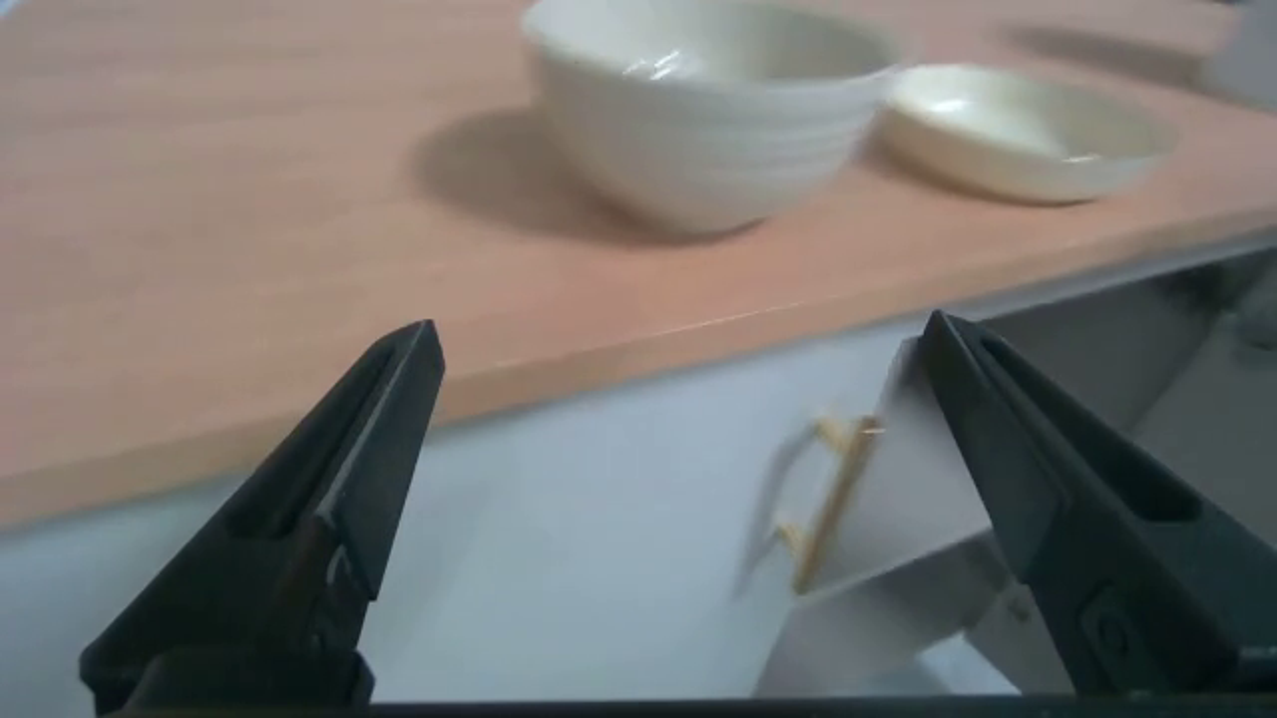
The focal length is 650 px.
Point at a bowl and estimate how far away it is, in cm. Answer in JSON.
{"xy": [709, 100], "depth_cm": 18.2}
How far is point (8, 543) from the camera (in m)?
0.152
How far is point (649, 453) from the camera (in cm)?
25.7
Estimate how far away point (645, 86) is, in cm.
18.6
